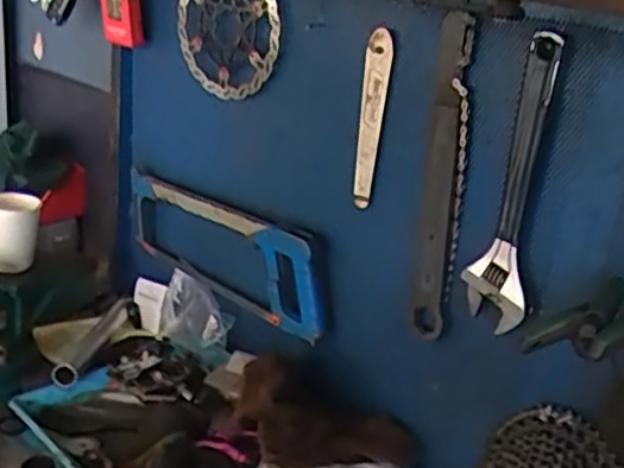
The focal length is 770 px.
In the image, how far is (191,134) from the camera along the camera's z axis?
41.18 inches

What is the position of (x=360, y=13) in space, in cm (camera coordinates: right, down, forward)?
(5.1, -23.1, 80.6)

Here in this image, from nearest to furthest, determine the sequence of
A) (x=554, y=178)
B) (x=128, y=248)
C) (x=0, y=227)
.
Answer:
(x=554, y=178), (x=0, y=227), (x=128, y=248)

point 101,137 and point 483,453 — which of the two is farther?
point 101,137

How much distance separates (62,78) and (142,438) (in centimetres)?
66.3

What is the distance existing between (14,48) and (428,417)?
38.93 inches

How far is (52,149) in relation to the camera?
1358mm

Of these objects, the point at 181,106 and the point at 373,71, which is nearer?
the point at 373,71

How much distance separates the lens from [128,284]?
1.225 metres

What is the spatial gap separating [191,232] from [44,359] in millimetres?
266

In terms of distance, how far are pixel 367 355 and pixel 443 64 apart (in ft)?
1.179

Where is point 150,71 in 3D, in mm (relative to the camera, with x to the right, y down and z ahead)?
(-224, -225, 1081)

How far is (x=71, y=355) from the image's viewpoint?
1.096 m

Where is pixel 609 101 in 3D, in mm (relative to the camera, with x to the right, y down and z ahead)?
(259, -116, 662)

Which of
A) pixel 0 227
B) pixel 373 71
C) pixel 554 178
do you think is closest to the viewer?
pixel 554 178

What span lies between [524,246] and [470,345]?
0.138m

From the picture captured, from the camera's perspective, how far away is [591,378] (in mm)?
690

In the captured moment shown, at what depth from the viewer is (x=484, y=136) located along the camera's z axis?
74.4 cm

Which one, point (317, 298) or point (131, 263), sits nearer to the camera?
point (317, 298)

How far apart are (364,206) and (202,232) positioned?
29.6 centimetres

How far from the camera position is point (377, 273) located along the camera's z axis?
0.883 metres

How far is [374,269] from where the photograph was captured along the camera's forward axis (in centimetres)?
88.4

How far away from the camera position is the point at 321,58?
86.9cm
